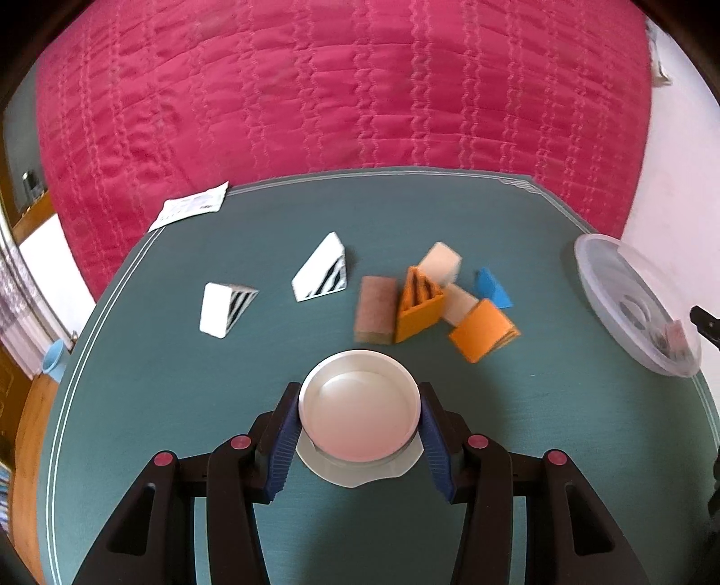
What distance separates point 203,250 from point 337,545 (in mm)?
338

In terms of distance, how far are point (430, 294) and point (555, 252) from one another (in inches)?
8.83

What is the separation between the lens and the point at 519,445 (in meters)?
0.14

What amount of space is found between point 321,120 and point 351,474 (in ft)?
1.68

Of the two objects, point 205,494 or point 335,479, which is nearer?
point 205,494

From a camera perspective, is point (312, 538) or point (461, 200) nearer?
point (312, 538)

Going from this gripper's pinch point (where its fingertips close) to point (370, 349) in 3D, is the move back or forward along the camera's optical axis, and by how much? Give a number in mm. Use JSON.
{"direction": "forward", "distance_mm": 66}

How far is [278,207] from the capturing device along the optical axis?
36.7 centimetres

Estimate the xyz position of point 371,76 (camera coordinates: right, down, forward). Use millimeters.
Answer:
(17, -415, 348)

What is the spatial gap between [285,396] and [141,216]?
62.2 cm

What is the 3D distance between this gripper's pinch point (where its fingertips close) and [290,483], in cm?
7.2

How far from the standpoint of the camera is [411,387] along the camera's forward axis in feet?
0.34

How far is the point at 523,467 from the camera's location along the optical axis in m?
0.06

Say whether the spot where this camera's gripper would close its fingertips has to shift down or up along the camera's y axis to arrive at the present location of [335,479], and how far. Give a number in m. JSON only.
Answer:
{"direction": "down", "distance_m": 0.033}

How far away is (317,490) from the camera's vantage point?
0.429 ft

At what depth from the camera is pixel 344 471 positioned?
0.327ft

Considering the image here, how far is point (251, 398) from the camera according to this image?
171 mm

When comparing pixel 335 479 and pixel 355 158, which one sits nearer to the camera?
pixel 335 479

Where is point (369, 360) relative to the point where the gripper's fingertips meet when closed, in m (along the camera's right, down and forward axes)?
(0.003, -0.017, -0.019)

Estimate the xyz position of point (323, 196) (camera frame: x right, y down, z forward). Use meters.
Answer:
(-0.056, -0.177, 0.382)

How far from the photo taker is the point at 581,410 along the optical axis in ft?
0.49

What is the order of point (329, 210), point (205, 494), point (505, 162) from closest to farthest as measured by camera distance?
point (205, 494) < point (329, 210) < point (505, 162)

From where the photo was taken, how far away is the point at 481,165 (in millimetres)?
477

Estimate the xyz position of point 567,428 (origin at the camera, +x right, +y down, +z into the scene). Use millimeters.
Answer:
(143, 78, 142)

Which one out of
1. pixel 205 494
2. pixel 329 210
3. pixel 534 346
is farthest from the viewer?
pixel 329 210

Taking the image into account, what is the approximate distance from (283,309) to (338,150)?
0.37 metres

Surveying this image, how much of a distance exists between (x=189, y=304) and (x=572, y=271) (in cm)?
42.2
